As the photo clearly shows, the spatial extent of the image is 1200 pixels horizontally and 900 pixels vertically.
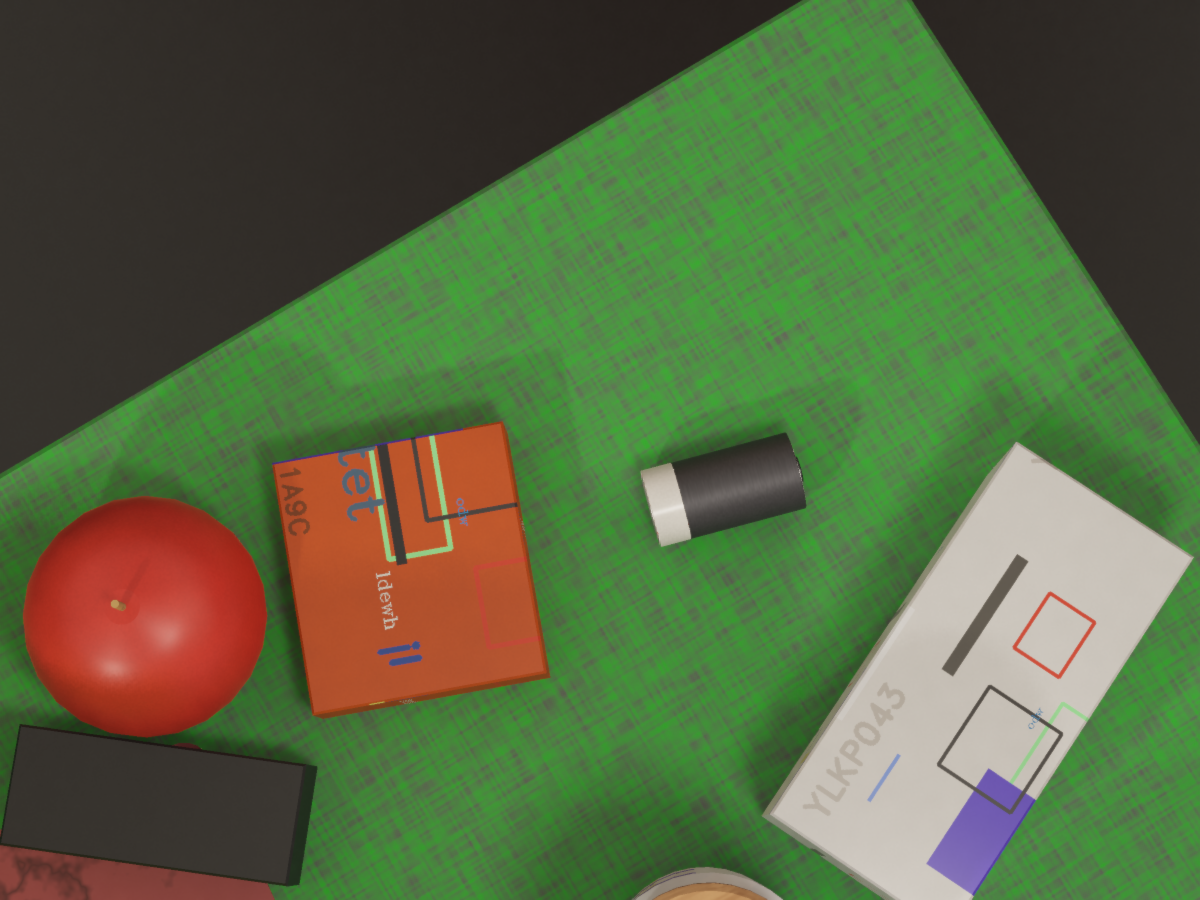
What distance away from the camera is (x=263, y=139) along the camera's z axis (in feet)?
5.747

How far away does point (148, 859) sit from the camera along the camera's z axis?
0.822 meters

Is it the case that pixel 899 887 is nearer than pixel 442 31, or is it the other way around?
pixel 899 887

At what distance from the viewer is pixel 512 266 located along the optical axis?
0.876 meters

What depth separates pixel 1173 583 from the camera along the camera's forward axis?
0.775 meters

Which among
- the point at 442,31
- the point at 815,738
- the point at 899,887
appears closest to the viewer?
the point at 899,887

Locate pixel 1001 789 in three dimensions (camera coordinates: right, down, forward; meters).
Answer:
(0.120, 0.101, 0.767)

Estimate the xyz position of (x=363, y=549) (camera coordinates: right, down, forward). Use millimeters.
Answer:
(-77, 32, 836)

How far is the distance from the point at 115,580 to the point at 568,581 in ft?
0.505

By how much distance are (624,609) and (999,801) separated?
0.499 ft

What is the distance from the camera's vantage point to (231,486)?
86.7 centimetres

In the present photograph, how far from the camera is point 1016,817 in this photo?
2.514ft

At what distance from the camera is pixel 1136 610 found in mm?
774

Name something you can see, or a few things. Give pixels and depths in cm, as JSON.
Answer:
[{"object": "battery", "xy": [724, 489], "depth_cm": 83.6}]

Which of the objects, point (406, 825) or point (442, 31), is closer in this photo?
point (406, 825)

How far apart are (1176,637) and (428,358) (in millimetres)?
266

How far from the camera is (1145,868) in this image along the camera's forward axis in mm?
840

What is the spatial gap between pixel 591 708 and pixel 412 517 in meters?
0.088
